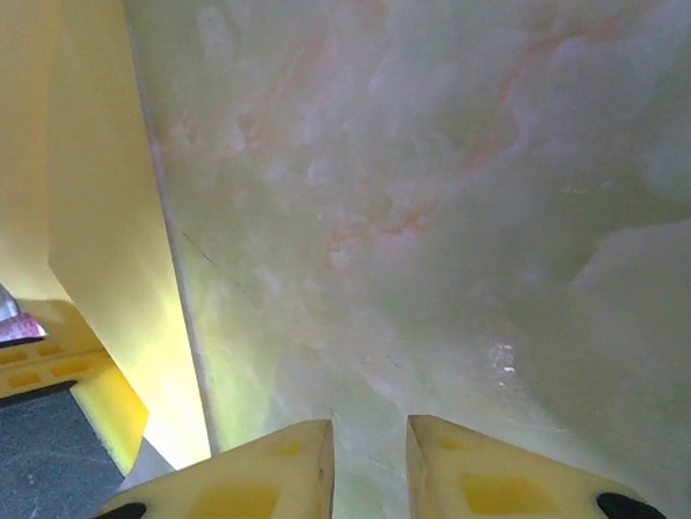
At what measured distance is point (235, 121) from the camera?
0.137 metres

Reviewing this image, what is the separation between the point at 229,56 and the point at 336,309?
6.9cm

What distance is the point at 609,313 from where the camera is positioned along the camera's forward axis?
0.081m

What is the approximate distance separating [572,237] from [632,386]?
2.5cm

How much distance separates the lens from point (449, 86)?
0.088 metres

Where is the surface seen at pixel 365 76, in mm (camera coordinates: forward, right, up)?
(101, 4, 36)

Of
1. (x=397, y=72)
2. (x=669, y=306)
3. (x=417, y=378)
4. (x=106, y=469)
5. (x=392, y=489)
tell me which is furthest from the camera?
(x=106, y=469)

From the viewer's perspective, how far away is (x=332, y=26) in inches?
4.06

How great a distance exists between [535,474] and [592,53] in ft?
0.190

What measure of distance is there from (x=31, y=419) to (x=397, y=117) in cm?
12.4

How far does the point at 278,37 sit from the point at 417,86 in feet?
0.132

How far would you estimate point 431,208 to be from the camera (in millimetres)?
99

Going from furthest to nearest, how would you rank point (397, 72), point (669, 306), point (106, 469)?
point (106, 469)
point (397, 72)
point (669, 306)

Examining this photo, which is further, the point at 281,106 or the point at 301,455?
the point at 281,106

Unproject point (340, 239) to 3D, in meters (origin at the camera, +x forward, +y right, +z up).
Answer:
(0.122, -0.001, 0.005)

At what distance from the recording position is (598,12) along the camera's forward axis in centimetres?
6.8

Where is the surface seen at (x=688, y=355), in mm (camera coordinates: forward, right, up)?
(74, 49, -14)

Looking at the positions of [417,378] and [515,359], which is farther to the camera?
[417,378]

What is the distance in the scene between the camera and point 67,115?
0.552ft

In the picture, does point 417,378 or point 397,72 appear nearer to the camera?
point 397,72

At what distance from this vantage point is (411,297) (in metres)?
0.111

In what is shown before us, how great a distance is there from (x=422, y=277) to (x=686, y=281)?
0.048 meters

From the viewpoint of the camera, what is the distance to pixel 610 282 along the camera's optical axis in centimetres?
7.9
